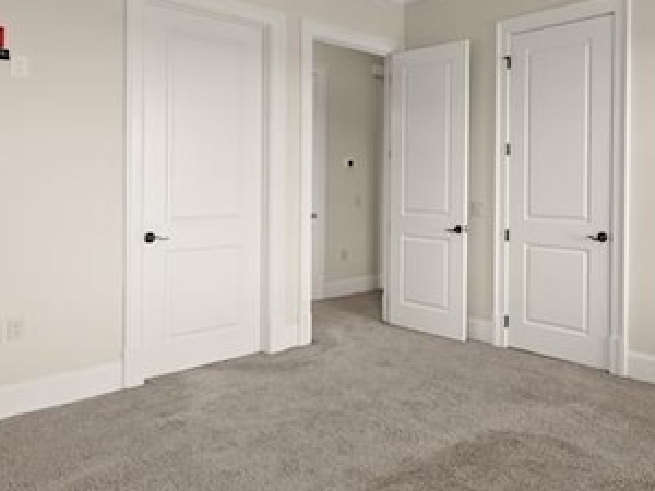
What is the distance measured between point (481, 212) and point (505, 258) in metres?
0.40

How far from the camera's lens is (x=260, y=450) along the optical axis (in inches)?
117

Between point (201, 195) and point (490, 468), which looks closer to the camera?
point (490, 468)

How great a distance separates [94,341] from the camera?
12.8 feet

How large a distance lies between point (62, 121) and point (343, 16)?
2.18 m

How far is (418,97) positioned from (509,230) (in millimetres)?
1353

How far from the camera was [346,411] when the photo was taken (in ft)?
11.1

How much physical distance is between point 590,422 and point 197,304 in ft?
8.46

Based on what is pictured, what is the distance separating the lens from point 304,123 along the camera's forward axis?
4.57 meters

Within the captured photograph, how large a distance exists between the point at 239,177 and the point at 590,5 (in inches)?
105

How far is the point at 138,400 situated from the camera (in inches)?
148

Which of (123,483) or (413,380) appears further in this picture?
(413,380)

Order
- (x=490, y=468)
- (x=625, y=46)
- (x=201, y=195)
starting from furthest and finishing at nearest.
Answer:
(x=201, y=195) > (x=625, y=46) > (x=490, y=468)

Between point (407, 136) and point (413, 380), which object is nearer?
point (413, 380)

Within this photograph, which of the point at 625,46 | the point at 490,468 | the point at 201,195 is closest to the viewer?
the point at 490,468

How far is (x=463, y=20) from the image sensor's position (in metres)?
4.51

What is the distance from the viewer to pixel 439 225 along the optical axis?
186 inches

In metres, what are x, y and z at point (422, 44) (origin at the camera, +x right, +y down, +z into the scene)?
(0.80, -1.69, 4.90)

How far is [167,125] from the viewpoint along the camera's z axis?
4080 mm

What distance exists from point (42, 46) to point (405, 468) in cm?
284

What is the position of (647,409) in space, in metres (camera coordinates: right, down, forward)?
(1.71, 0.88, 3.08)

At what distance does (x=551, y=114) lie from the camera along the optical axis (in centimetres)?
390

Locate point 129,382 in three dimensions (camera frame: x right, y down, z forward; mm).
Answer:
(-1096, 777, 4013)
